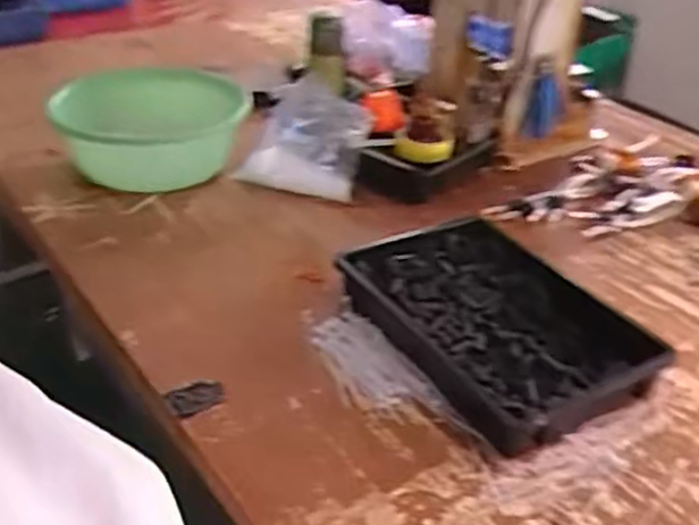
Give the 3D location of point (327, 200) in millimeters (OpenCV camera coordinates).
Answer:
(-37, -104, 1326)

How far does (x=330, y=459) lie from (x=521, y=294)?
364mm

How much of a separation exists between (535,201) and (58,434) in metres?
1.119

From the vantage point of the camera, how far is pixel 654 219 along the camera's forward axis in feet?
4.115

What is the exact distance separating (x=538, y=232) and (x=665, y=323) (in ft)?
0.887

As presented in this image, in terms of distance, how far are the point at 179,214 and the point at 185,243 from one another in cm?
9.4

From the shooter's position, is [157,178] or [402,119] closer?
[157,178]

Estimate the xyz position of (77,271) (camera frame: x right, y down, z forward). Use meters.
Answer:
(-0.382, 0.012, 1.118)

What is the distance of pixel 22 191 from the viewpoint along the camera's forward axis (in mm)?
1298

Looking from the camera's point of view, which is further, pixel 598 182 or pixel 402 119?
pixel 402 119

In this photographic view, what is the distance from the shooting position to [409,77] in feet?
6.017

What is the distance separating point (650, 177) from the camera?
1.332 meters

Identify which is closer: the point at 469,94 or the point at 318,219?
the point at 318,219

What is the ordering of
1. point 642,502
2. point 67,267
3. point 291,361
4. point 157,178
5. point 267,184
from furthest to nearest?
point 267,184 > point 157,178 > point 67,267 > point 291,361 > point 642,502

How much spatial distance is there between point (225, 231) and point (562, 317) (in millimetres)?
500

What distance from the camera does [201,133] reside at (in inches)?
48.85

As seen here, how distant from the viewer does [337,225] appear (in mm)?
1249

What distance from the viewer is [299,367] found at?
953mm

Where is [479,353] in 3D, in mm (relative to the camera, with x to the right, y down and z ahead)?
(155, 109, 933)

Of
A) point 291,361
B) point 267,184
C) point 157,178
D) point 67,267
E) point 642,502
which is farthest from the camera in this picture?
point 267,184

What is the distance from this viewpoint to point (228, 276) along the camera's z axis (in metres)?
1.113

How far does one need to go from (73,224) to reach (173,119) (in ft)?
0.851

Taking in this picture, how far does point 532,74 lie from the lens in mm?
1416
